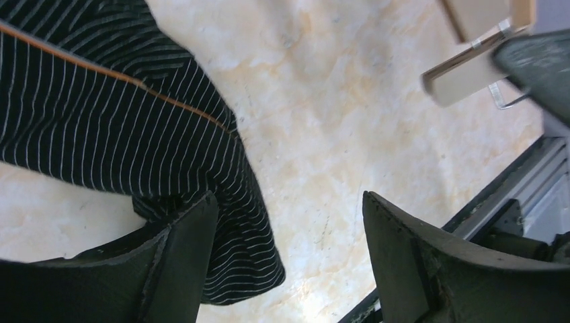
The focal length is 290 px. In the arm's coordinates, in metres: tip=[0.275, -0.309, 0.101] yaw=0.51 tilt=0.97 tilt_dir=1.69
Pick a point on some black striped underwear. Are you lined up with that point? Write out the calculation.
Black striped underwear: at (117, 119)
Where the gripper would land if lowered straight down: (236, 186)
Error right in the picture ≈ -0.078 m
Error up in the picture ≈ 0.043 m
Picture right, in the arm's axes = (cos(yaw), sin(yaw)) = (cos(0.51), sin(0.51)) = (0.873, 0.488)
Picture up, in the arm's axes = (-sin(yaw), cos(yaw)) = (-0.488, 0.873)
Move = error right · picture right + error up · picture up = -0.078 · (0.873, 0.488) + 0.043 · (-0.488, 0.873) = (-0.089, -0.001) m
Goal = tip + move = (0.275, -0.309) + (-0.089, -0.001) = (0.186, -0.310) m
Distance to move = √((-0.089)² + (-0.001)²) = 0.089 m
Lined up (within 0.02 m)? 0.089 ≥ 0.02, so no
